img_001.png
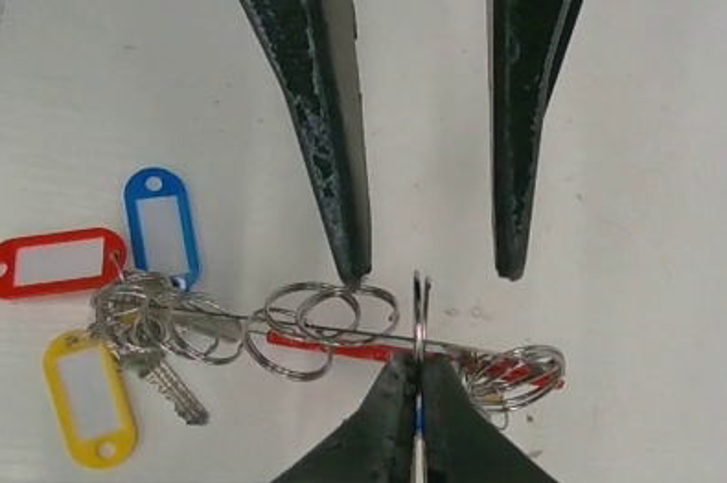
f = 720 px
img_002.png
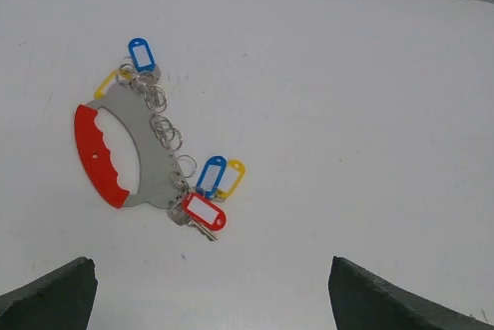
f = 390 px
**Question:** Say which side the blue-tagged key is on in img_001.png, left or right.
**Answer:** Left.

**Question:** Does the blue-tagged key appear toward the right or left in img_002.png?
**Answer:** Left.

